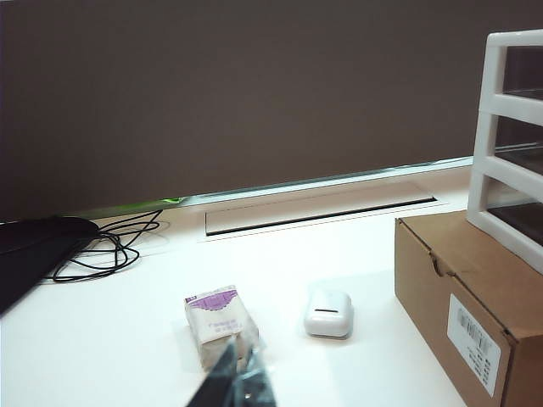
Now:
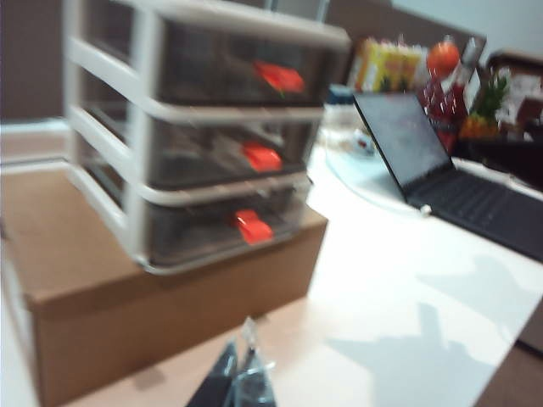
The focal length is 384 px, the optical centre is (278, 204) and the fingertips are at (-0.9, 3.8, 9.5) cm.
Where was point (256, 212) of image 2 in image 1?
out of view
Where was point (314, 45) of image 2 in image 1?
out of view
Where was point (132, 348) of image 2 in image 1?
out of view
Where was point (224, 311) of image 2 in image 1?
out of view
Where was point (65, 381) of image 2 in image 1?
out of view
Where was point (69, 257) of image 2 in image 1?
[520, 298]
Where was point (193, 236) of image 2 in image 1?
out of view
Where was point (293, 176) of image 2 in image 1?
out of view
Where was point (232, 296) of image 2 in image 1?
out of view
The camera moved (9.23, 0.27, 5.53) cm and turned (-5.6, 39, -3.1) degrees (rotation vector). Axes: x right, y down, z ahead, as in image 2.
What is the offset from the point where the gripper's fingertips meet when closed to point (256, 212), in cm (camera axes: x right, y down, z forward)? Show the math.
In image 1: out of view, so can't triangulate
Estimated depth ≈ 27.6 cm
Right of the camera = (x - centre x) × depth / focal length = (256 - 278) × 27.6 / 384 = -1.6 cm
Down from the camera = (y - centre y) × depth / focal length = (212 - 204) × 27.6 / 384 = 0.6 cm
From the fingertips = (right, down, depth) - fingertips = (-1.6, 0.6, 27.6) - (-0.9, 3.8, 9.5) = (-0.7, -3.2, 18.1) cm
Between the fingers? no
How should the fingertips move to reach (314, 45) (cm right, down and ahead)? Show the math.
In image 1: out of view, so can't triangulate
Estimated depth ≈ 23.5 cm
Right of the camera = (x - centre x) × depth / focal length = (314 - 278) × 23.5 / 384 = 2.2 cm
Down from the camera = (y - centre y) × depth / focal length = (45 - 204) × 23.5 / 384 = -9.7 cm
From the fingertips = (right, down, depth) - fingertips = (2.2, -9.7, 23.5) - (-0.9, 3.8, 9.5) = (3.1, -13.5, 14.0) cm
Between the fingers? no
